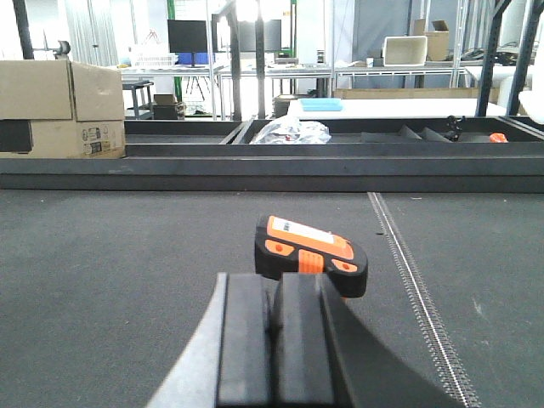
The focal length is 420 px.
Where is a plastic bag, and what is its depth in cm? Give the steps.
Location: (286, 129)
Opposite edges: (262, 130), (327, 130)
Span in the image = 327 - 262 = 65 px
Actual span ≈ 26.8 cm
Distance = focal length × actual span / span in the image = 420 × 26.8 / 65 = 173.2 cm
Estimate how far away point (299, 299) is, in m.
0.103
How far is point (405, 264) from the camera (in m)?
0.642
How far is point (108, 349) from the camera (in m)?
0.487
